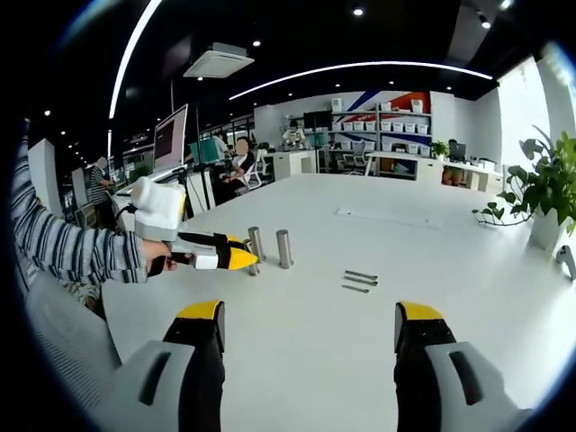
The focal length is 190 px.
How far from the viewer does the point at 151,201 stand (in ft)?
0.55

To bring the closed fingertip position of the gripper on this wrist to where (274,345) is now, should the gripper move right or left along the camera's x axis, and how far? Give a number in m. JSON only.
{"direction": "left", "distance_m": 0.032}

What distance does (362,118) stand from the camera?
4640mm

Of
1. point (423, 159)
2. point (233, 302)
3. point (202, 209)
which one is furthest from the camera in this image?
point (423, 159)

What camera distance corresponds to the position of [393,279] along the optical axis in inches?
10.32

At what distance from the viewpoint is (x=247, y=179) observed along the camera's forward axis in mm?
2592

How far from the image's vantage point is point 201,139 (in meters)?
1.63

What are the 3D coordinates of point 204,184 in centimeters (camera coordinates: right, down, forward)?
(-97.0, -36.1, 175.9)

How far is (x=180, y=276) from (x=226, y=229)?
0.20 meters

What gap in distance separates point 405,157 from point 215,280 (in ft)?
10.62

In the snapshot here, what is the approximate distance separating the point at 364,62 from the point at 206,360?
4.46 meters

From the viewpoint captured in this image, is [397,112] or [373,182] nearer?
[373,182]

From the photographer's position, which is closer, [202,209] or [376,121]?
[202,209]

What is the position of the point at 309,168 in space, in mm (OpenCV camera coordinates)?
(205, -1123, 4058)

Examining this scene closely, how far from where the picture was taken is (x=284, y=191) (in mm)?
808

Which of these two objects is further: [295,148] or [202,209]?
[295,148]

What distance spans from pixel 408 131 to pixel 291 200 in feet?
16.16

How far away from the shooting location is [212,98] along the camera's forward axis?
5.283 ft

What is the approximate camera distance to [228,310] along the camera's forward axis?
0.756 feet

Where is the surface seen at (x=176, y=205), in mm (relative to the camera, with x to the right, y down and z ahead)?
(-148, -18, 195)

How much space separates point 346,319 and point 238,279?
0.590 feet

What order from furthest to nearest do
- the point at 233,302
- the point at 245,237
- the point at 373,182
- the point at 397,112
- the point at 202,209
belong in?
the point at 397,112 → the point at 202,209 → the point at 373,182 → the point at 245,237 → the point at 233,302

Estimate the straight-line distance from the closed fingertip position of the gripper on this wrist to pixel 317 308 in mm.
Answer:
119

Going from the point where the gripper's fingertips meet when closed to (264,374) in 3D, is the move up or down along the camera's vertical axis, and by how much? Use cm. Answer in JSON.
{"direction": "down", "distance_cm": 9.4}

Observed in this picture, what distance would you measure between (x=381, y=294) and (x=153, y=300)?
14.29 inches

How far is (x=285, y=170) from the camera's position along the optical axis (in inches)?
141.14

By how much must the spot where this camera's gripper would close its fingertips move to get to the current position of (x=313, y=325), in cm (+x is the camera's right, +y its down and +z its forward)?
(1.3, 6.5, 8.0)
